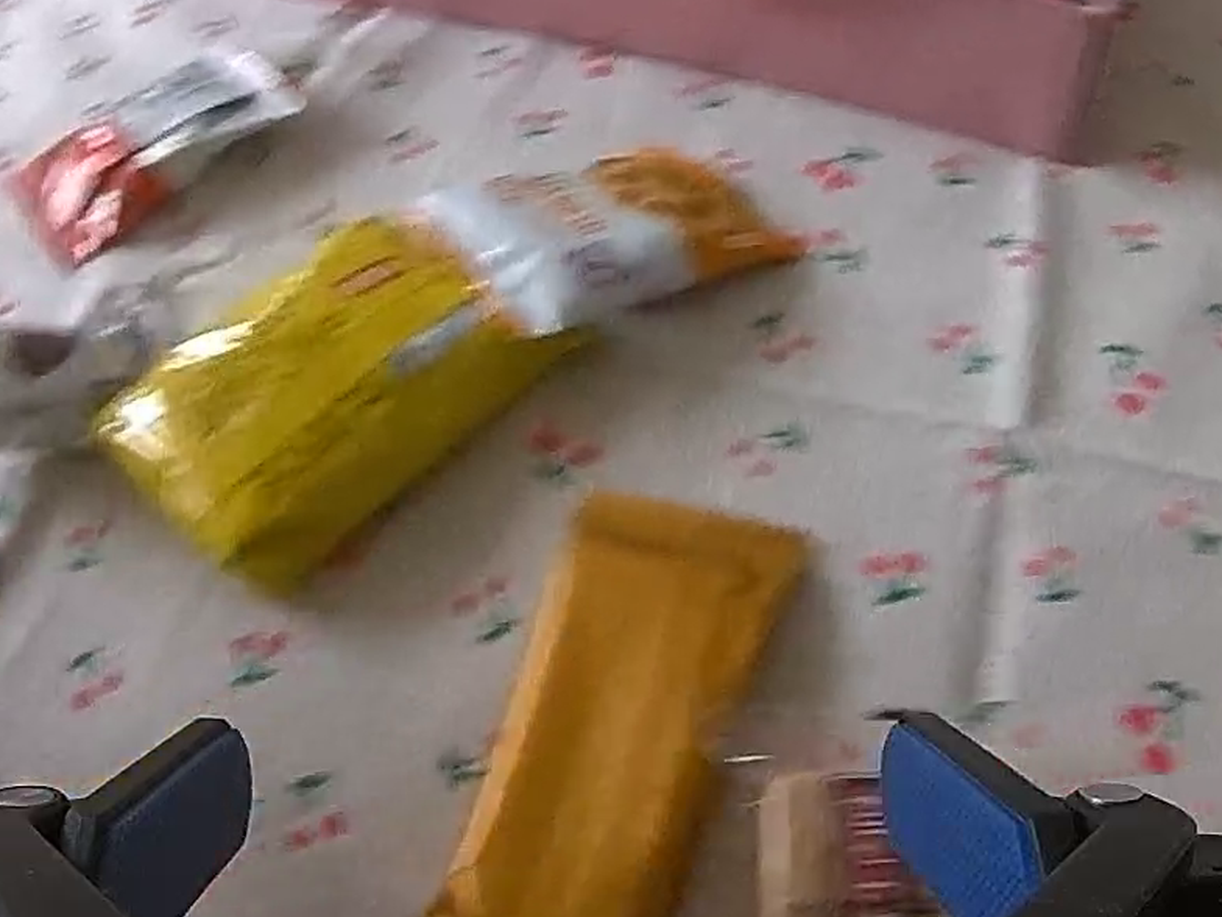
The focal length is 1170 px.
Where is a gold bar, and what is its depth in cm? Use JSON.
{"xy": [610, 782], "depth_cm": 17.3}
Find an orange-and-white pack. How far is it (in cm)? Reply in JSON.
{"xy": [602, 242], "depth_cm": 23.3}
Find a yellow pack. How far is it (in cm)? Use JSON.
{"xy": [315, 406], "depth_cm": 21.3}
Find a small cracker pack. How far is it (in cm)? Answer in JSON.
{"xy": [837, 900], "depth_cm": 14.9}
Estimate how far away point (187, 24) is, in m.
0.331
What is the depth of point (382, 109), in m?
0.296
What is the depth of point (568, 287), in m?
0.226
